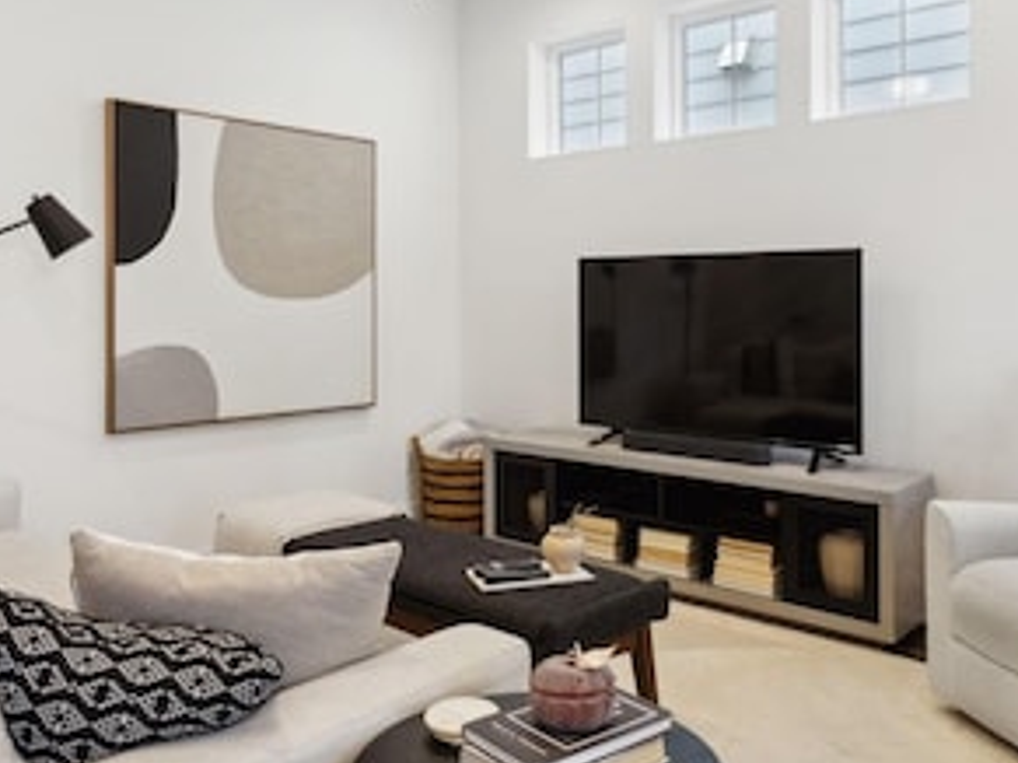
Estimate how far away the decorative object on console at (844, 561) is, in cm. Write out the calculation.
Edges: (841, 529), (845, 600)
Actual span ≈ 24.9 cm
Apparent span = √((845 − 841)² + (600 − 529)²) = 71 px
Focal length ≈ 980 px
Depth = focal length × actual span / apparent span = 980 × 24.9 / 71 = 343.7 cm
